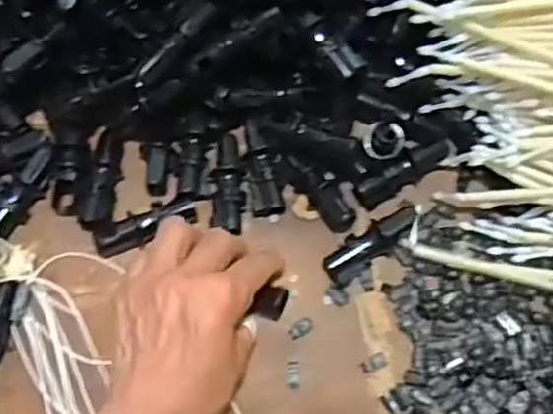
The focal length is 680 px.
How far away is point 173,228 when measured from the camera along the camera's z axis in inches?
15.17

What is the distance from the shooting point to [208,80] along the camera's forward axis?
1.409 feet

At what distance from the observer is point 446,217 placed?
0.444 m

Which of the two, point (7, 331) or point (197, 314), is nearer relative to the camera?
point (197, 314)

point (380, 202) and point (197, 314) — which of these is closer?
point (197, 314)

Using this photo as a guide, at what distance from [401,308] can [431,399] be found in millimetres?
57

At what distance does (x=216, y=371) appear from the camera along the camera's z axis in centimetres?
34.4

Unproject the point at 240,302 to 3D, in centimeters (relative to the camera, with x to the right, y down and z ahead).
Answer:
(-1.9, 5.0, 35.7)

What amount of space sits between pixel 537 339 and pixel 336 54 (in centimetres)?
21.5

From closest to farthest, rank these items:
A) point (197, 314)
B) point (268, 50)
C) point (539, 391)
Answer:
1. point (197, 314)
2. point (539, 391)
3. point (268, 50)

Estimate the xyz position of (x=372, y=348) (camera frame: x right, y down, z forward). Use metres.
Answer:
(0.059, 0.087, 0.419)

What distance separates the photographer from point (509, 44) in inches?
15.97

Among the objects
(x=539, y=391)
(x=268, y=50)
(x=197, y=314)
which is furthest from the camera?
(x=268, y=50)

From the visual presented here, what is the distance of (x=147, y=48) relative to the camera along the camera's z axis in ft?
1.436

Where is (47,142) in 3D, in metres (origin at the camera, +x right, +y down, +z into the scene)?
(-0.152, -0.043, 0.451)

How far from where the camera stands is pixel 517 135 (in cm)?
42.4

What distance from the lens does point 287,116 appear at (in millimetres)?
446

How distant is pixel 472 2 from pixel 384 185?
0.408ft

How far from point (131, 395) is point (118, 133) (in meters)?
0.195

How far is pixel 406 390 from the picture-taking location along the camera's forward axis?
40.6cm

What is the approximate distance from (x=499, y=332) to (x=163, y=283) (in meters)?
0.208

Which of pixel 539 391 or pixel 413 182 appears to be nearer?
pixel 539 391

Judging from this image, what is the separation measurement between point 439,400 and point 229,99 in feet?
0.737
